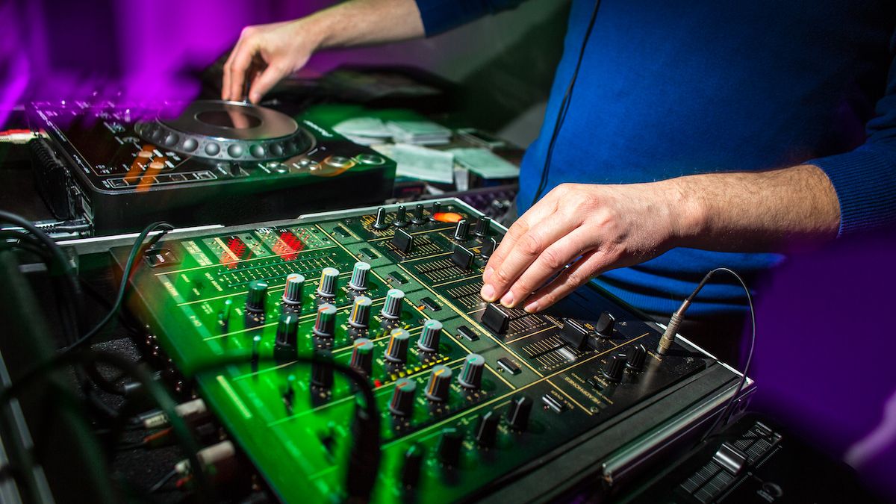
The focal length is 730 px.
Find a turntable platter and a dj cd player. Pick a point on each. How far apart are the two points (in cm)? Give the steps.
Turntable platter: pixel (228, 133), depth: about 77.8 cm
Dj cd player: pixel (196, 165), depth: about 73.8 cm
Offset across the image: about 4.4 cm
Depth offset = 77.8 - 73.8 = 4.0 cm
Distance = sqrt(offset across the image^2 + depth offset^2) = sqrt(4.4^2 + 4.0^2) = 5.9 cm
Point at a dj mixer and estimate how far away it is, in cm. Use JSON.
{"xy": [413, 361], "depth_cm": 54.9}
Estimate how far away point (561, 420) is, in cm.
53.0
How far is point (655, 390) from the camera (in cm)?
58.3
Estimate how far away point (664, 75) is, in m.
0.85
